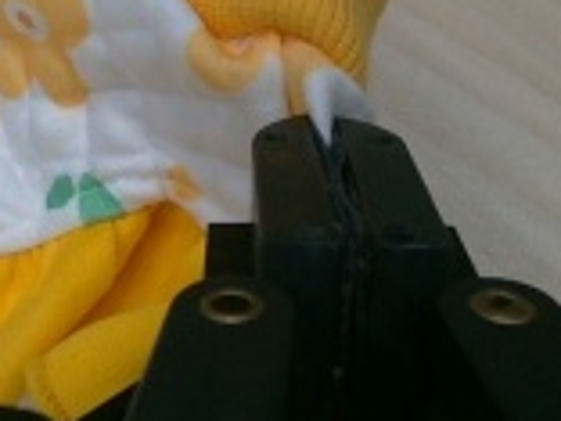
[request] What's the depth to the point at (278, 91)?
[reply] 9.3 cm.
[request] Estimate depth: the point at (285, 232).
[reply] 7.4 cm.
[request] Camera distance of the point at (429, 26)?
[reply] 18.0 cm.
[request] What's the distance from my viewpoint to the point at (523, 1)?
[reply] 18.2 cm.
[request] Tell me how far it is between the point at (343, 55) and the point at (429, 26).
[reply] 9.5 cm.
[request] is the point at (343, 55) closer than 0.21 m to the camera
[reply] Yes.
